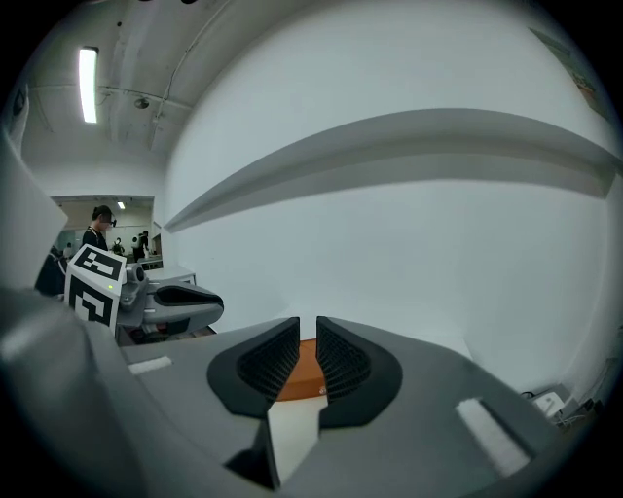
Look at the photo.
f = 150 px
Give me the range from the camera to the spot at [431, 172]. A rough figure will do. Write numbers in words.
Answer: thirty-seven centimetres
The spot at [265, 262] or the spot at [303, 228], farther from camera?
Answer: the spot at [265, 262]
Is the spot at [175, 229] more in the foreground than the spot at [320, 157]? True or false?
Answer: false
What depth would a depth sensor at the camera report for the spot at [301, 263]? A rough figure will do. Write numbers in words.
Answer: sixty-eight centimetres
